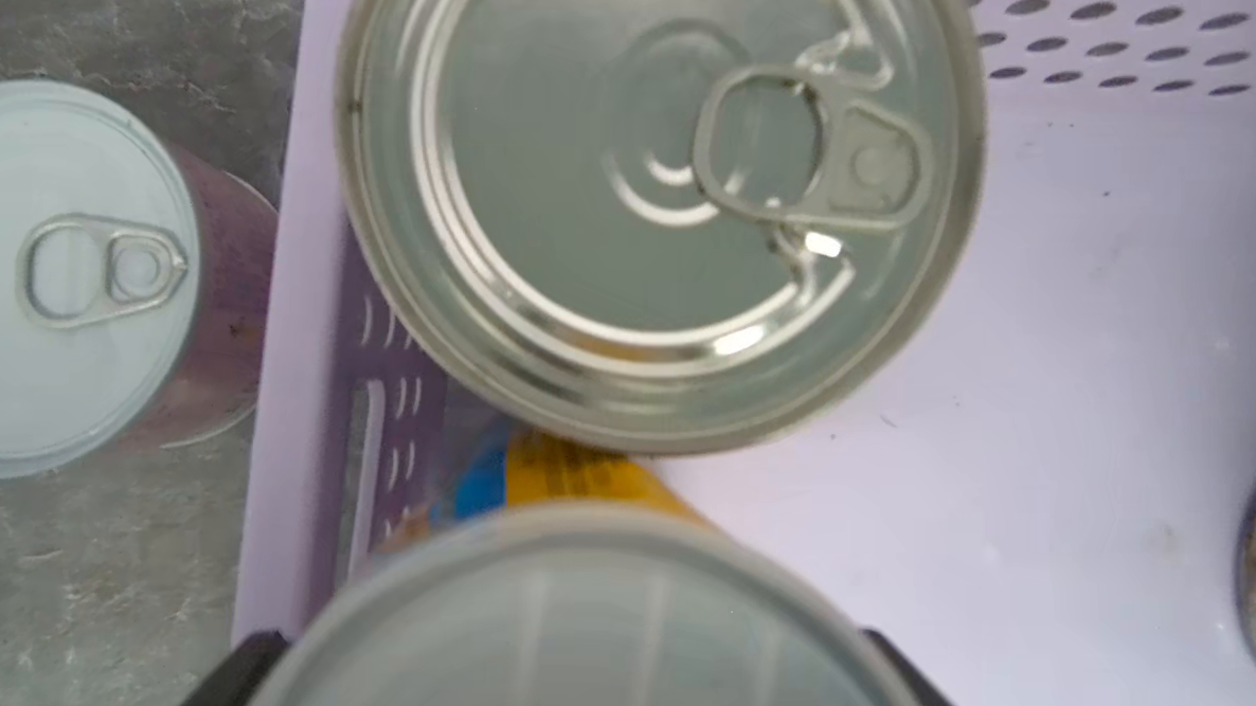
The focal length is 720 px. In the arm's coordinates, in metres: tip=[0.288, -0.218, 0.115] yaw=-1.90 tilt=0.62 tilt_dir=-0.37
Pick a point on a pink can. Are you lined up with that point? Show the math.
Pink can: pixel (50, 261)
Where the gripper would land, going straight down: (539, 519)
Gap right in the picture ≈ -0.101 m
Gap up in the picture ≈ 0.058 m
Picture right, in the arm's axes = (cos(yaw), sin(yaw)) = (cos(-1.90), sin(-1.90)) = (-0.323, -0.946)
Picture up, in the arm's axes = (-sin(yaw), cos(yaw)) = (0.946, -0.323)
Move = gap right × picture right + gap up × picture up = -0.101 × (-0.323, -0.946) + 0.058 × (0.946, -0.323) = (0.087, 0.077) m
New position = tip + move = (0.288, -0.218) + (0.087, 0.077) = (0.375, -0.141) m
Distance to move = √(0.087² + 0.077²) = 0.116 m
Lined up (within 0.02 m)? 0.116 ≥ 0.02, so no
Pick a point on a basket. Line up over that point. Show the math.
Basket: pixel (1010, 504)
Where the gripper would land, going straight down: (539, 519)
Gap right in the picture ≈ 0.130 m
Gap up in the picture ≈ 0.004 m
Picture right, in the arm's axes = (cos(yaw), sin(yaw)) = (cos(-1.90), sin(-1.90)) = (-0.323, -0.946)
Picture up, in the arm's axes = (-sin(yaw), cos(yaw)) = (0.946, -0.323)
Move = gap right × picture right + gap up × picture up = 0.130 × (-0.323, -0.946) + 0.004 × (0.946, -0.323) = (-0.038, -0.124) m
New position = tip + move = (0.288, -0.218) + (-0.038, -0.124) = (0.250, -0.342) m
Distance to move = √((-0.038)² + (-0.124)²) = 0.130 m
Lined up to begin with (within 0.02 m)? 0.130 ≥ 0.02, so no
